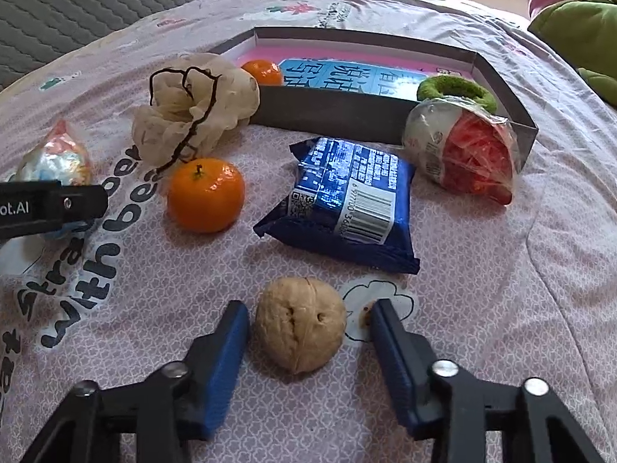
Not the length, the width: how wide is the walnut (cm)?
3.1 cm
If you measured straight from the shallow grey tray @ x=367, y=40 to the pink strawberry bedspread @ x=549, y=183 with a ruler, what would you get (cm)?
roughly 28.2 cm
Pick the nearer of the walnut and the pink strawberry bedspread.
The walnut, by the look of it.
